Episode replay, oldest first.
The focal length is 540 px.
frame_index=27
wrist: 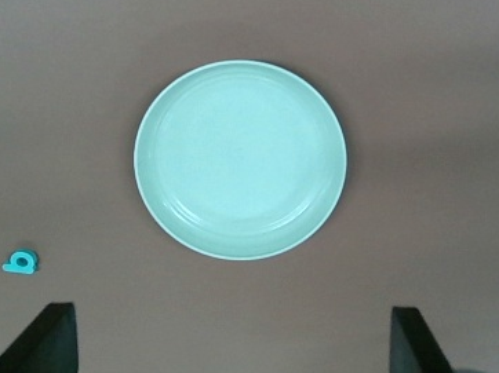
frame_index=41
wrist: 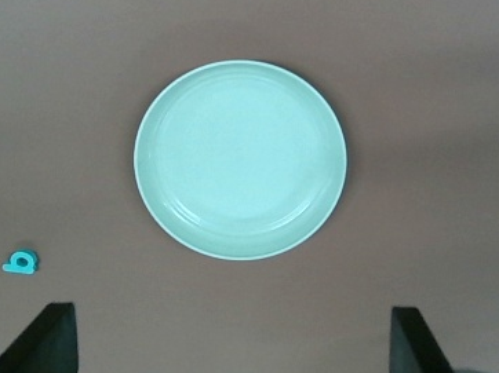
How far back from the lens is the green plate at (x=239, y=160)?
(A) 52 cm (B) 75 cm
(A) 52 cm
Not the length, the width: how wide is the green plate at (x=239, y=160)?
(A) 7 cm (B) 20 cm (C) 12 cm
(B) 20 cm
